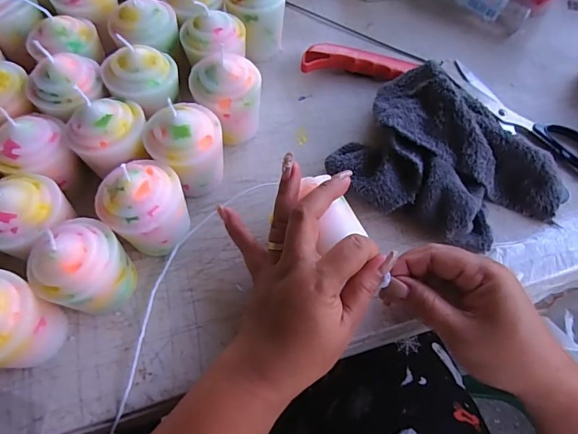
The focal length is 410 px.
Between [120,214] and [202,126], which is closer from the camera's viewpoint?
[120,214]

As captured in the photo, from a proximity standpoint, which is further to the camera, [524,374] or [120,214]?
[120,214]

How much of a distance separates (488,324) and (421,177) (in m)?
0.129

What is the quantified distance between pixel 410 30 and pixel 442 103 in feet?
0.579

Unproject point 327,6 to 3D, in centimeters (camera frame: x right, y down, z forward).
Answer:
(4.5, -24.4, 47.8)

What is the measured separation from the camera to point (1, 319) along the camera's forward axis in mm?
243

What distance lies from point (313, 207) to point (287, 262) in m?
0.039

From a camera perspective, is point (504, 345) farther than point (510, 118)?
No

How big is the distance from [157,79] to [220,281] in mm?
169

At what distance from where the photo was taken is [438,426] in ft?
1.310

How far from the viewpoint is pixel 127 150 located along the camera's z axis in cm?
30.7

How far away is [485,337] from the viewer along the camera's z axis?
0.236 m

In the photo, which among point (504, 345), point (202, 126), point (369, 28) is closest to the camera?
point (504, 345)

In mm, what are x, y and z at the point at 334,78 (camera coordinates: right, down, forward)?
(47, -144, 426)

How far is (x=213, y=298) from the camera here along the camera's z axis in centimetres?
31.4

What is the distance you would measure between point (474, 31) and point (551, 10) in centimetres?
10.3

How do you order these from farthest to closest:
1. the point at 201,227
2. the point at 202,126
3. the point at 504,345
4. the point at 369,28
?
the point at 369,28
the point at 201,227
the point at 202,126
the point at 504,345

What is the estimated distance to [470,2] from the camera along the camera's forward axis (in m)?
0.447

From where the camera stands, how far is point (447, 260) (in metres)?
0.258

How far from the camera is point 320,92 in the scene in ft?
1.373

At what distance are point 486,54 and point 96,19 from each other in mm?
395

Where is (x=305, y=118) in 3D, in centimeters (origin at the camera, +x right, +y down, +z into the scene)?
(1.7, -9.5, 40.0)

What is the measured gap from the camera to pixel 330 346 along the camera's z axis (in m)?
0.250
